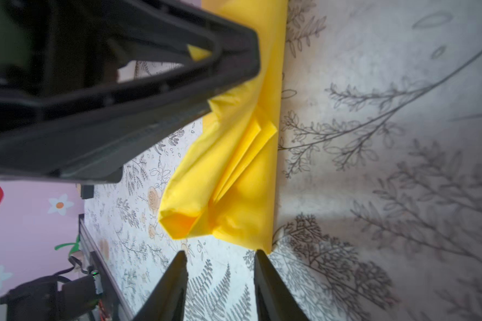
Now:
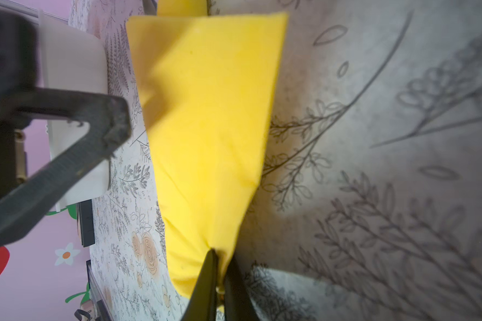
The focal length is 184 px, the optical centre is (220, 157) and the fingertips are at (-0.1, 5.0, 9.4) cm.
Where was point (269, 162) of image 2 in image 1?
[337, 127]
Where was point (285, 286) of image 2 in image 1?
[330, 233]
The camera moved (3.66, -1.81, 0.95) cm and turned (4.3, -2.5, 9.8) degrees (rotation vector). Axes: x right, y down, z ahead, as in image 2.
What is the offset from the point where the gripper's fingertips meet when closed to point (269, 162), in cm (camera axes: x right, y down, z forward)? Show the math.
Same point in image 1: (337, 127)
Lens distortion: small
Corrected for the turn = (337, 127) rotated by (-4.3, 2.5, -9.8) degrees = (341, 120)
Disparity in x = 341 - 269 = 72 px
Pixels from centre = 341 - 220 = 121 px
Depth = (focal length * move right - pixels from centre * move ahead) / disparity = (184 * 3.66 - 121 * 0.95) / 72 = (673.44 - 114.95) / 72 = 558.49 / 72 = 7.8 cm
Right of the camera = (x - centre x) * depth / focal length = (269 - 220) * 7.8 / 184 = 2.1 cm
Down from the camera = (y - centre y) * depth / focal length = (162 - 157) * 7.8 / 184 = 0.2 cm
Offset = (right, down, depth) - fingertips = (2.1, 0.2, 7.8) - (-0.1, 5.0, 9.4) = (2.2, -4.8, -1.6) cm
Between the fingers? no
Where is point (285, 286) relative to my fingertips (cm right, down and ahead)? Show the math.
Same point in image 1: (330, 233)
Lens distortion: small
Corrected for the turn = (330, 233) rotated by (-4.3, 2.5, -9.8) degrees = (358, 230)
Disparity in x = 358 - 285 = 73 px
Pixels from centre = 358 - 220 = 138 px
Depth = (focal length * move right - pixels from centre * move ahead) / disparity = (184 * 3.66 - 138 * 0.95) / 73 = (673.44 - 131.1) / 73 = 542.34 / 73 = 7.4 cm
Right of the camera ≈ 2.6 cm
Down from the camera ≈ 4.9 cm
Offset = (right, down, depth) - fingertips = (2.6, 4.9, 7.4) - (-0.1, 5.0, 9.4) = (2.7, -0.1, -2.0) cm
Between the fingers? maybe
